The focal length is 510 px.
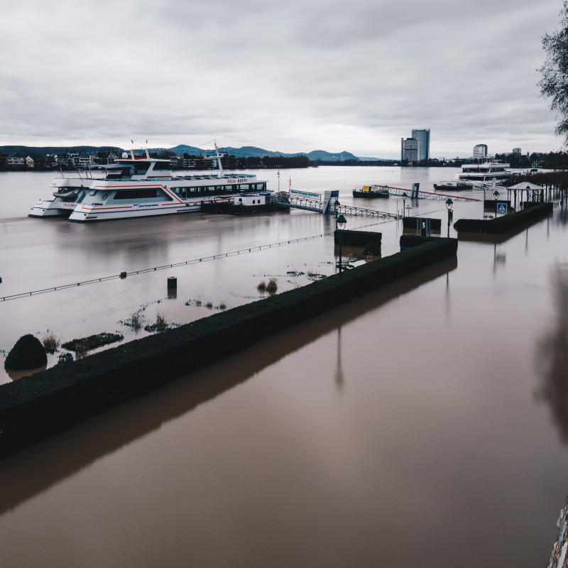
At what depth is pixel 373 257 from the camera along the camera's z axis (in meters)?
24.8

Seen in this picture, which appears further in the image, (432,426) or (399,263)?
(399,263)

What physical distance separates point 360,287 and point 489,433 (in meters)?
9.22

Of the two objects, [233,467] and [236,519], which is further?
[233,467]

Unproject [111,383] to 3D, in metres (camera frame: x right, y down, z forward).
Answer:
(-3.17, 1.82, 9.37)

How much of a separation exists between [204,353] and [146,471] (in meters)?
3.93

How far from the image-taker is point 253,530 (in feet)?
20.6

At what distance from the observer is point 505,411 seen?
30.0 ft

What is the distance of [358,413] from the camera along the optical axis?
9.22 m

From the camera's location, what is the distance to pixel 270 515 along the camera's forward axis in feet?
21.4

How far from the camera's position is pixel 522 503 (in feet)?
21.8

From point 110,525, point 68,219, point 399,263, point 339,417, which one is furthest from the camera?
point 68,219

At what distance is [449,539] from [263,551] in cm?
220

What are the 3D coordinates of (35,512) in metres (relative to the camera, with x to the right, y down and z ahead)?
(-3.30, 3.03, 6.78)

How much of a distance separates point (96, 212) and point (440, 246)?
101ft

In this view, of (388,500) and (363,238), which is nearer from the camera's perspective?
(388,500)

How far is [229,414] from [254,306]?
454 cm

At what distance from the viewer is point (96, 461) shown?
794 cm

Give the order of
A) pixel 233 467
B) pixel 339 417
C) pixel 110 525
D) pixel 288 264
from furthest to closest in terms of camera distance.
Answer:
1. pixel 288 264
2. pixel 339 417
3. pixel 233 467
4. pixel 110 525

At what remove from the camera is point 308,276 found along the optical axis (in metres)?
21.1

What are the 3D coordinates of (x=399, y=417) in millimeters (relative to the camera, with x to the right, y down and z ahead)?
(2037, 2351, 9023)

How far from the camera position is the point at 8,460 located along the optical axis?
308 inches

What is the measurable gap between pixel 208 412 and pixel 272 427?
4.68 ft
